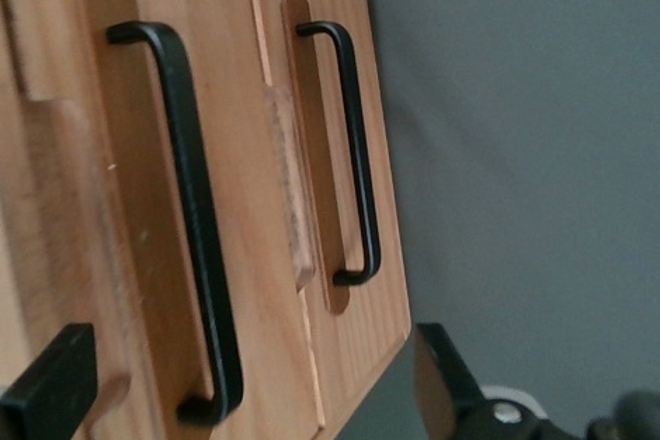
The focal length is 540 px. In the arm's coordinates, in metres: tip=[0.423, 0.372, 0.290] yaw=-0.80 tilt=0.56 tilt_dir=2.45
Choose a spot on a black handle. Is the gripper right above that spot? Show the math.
Black handle: pixel (200, 409)
Spot straight below the gripper: (487, 149)
Gap right in the picture ≈ -0.051 m
Gap up in the picture ≈ -0.065 m
Picture right, in the arm's axes = (cos(yaw), sin(yaw)) = (cos(-0.80), sin(-0.80)) = (0.697, -0.717)
Picture up, in the arm's axes = (-sin(yaw), cos(yaw)) = (0.717, 0.697)
Move = gap right · picture right + gap up · picture up = -0.051 · (0.697, -0.717) + (-0.065) · (0.717, 0.697) = (-0.082, -0.009) m
Goal = tip + move = (0.423, 0.372) + (-0.082, -0.009) = (0.341, 0.363) m
Length of the move = √((-0.082)² + (-0.009)²) = 0.082 m
Lined up (within 0.02 m)? 0.082 ≥ 0.02, so no
